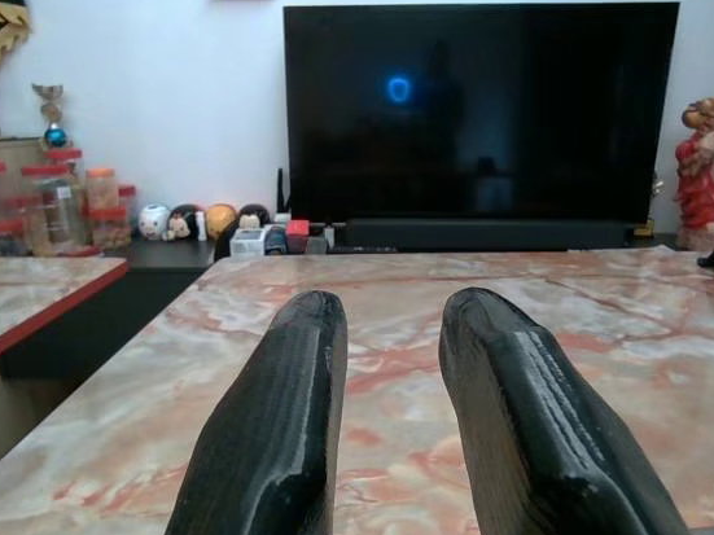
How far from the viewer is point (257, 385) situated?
0.068 m

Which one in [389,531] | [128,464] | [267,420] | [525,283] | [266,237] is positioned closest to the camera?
[267,420]

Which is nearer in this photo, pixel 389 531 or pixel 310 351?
pixel 310 351

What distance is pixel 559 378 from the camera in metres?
0.067

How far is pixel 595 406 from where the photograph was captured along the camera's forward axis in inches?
2.52

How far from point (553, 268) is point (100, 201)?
4.252 feet

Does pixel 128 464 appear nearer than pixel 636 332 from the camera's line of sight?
Yes

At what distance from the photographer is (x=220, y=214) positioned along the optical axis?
5.385 ft

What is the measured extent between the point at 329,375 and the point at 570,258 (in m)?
0.831

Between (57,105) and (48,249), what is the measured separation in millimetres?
493

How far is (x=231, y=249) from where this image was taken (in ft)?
4.508

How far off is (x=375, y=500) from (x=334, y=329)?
0.259 meters

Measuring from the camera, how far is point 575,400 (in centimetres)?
6.4

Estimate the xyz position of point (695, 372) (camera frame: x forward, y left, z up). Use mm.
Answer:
(451, -293, -91)

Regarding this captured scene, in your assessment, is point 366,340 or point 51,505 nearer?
point 51,505

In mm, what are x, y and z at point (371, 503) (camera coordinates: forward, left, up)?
(307, -8, -138)

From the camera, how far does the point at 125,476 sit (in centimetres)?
33.7

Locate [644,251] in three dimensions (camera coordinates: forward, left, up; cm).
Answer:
(85.3, -47.0, 2.5)

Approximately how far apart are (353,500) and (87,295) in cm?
59.5

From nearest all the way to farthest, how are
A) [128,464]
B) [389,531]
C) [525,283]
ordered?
[389,531], [128,464], [525,283]

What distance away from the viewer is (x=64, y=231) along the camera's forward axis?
1510 mm

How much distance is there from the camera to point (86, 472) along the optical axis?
0.341 metres

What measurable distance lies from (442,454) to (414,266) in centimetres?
48.0
